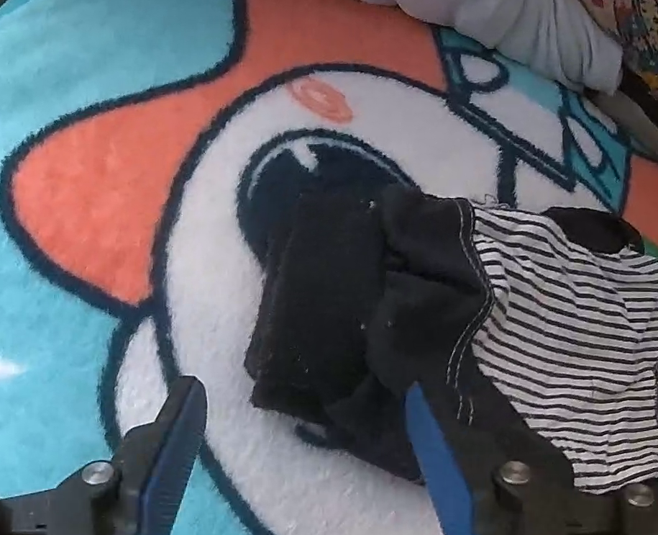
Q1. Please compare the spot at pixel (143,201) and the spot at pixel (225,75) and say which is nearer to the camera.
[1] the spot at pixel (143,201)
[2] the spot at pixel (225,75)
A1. 1

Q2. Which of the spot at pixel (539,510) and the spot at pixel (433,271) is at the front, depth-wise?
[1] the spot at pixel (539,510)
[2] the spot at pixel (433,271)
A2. 1

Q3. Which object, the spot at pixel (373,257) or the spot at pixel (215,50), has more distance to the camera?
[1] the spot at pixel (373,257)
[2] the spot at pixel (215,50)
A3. 2

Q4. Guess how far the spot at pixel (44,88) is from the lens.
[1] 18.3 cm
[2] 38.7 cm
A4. 1

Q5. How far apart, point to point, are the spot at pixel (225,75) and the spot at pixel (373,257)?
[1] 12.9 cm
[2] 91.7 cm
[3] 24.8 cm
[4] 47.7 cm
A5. 1

